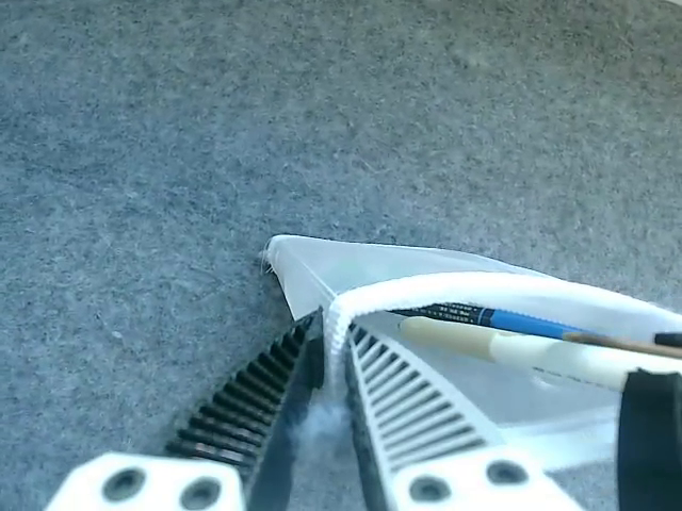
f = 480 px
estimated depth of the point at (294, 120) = 0.34 m
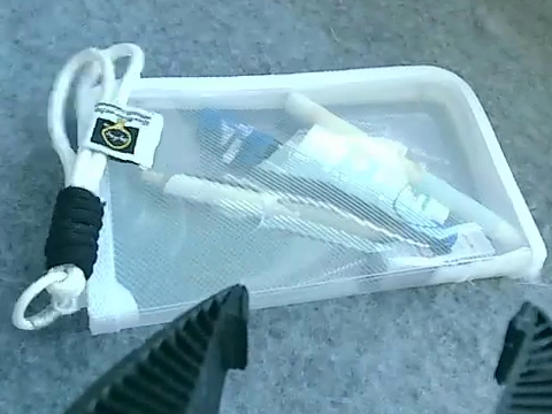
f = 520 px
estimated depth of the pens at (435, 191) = 0.28 m
